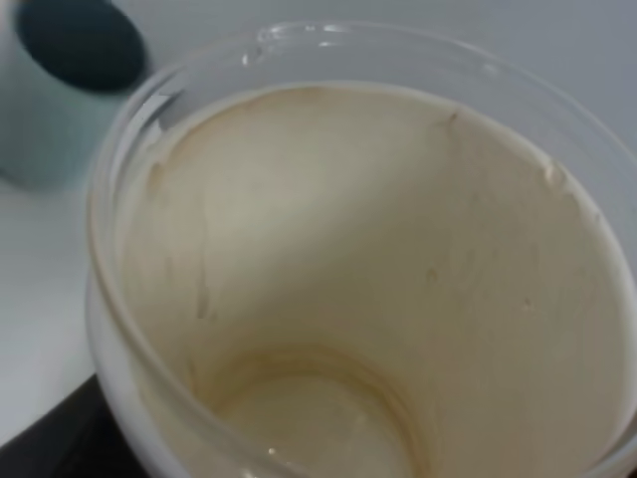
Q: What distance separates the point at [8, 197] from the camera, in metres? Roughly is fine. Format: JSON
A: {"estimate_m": 0.37}
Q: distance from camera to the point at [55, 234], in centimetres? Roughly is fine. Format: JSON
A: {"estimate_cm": 38}
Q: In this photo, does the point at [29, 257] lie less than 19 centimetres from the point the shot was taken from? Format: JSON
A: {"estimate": false}
